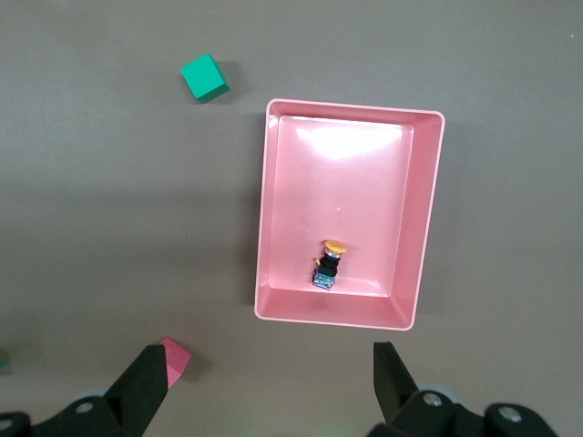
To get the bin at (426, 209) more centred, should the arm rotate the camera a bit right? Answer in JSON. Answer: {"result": "yes"}
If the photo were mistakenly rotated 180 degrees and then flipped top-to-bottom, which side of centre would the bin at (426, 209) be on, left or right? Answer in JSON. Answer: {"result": "left"}
